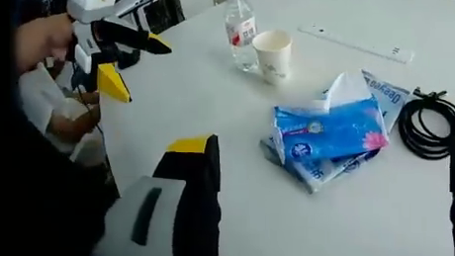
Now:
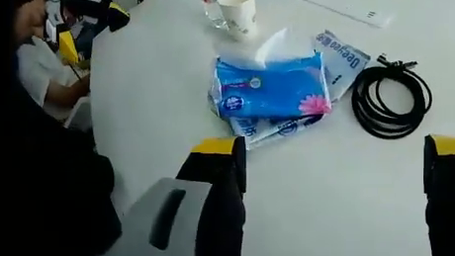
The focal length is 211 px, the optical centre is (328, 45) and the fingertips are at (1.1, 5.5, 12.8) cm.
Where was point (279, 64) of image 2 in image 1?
[340, 109]
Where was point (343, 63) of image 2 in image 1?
[386, 100]
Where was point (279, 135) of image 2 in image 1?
[345, 173]
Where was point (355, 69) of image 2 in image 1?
[397, 104]
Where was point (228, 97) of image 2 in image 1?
[295, 145]
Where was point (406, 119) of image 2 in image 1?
[447, 141]
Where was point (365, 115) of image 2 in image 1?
[414, 142]
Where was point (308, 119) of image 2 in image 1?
[367, 154]
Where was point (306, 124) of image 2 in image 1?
[366, 158]
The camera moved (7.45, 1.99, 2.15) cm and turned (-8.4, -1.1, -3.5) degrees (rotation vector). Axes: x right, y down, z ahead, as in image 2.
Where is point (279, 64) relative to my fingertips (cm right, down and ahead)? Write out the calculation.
Same point in image 1: (340, 109)
Lens distortion: small
With the camera's turn undone = (340, 109) rotated by (8.4, 1.1, 3.5) degrees = (341, 77)
Disparity in x = 341 − 279 = 62 px
Pixels from centre = 341 − 328 = 13 px
Depth = (focal length × move right − pixels from centre × move ahead) ÷ disparity = (211 × 7.45 − 13 × 2.15) ÷ 62 = (1571.95 − 27.95) ÷ 62 = 1544 ÷ 62 = 24.9 cm
Right of the camera ≈ -5.9 cm
Down from the camera ≈ 2.3 cm
From the fingertips = (right, down, depth) − fingertips = (-5.9, 2.3, 24.9) − (1.1, 5.5, 12.8) = (-7.0, -3.2, 12.1) cm
Between the fingers? no
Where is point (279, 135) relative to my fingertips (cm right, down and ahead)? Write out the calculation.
Same point in image 1: (345, 173)
Lens distortion: too large to triangulate
Depth ≈ 22.8 cm
Right of the camera ≈ -5.8 cm
Down from the camera ≈ 10.7 cm
From the fingertips = (right, down, depth) − fingertips = (-5.8, 10.7, 22.8) − (1.1, 5.5, 12.8) = (-6.9, 5.2, 10.0) cm
Between the fingers? no
